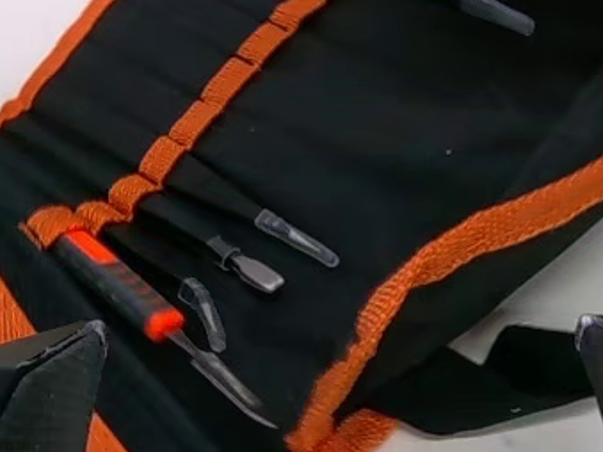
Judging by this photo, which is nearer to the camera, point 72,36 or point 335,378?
point 335,378

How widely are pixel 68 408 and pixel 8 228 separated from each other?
0.13 m

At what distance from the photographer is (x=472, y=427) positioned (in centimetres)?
15.1

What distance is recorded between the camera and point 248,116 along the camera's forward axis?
0.22 meters

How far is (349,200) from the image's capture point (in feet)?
0.62

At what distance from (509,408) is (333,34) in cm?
13.1

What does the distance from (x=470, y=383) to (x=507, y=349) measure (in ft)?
0.04

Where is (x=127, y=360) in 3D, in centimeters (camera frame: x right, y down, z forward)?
(-4.4, 3.4, 17.5)

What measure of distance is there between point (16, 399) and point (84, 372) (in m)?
0.02

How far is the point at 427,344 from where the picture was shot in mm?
156

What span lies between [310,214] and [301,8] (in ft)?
0.27

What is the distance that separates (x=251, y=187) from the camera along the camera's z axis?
0.659ft

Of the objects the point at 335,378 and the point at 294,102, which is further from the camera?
the point at 294,102

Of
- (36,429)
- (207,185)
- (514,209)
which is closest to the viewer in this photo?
(36,429)

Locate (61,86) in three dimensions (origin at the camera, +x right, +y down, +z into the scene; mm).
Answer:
(-84, -48, 245)

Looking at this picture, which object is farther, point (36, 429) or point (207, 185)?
point (207, 185)

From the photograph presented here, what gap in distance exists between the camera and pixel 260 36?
0.762 ft

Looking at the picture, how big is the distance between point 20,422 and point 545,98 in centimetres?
16.3

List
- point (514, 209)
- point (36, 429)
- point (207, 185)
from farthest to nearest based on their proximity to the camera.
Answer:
point (207, 185), point (514, 209), point (36, 429)

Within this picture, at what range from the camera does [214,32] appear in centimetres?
23.9

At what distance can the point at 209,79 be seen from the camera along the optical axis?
0.747ft

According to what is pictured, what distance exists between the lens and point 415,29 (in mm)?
218

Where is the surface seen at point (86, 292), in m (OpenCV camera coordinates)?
(-0.058, 0.018, 0.186)
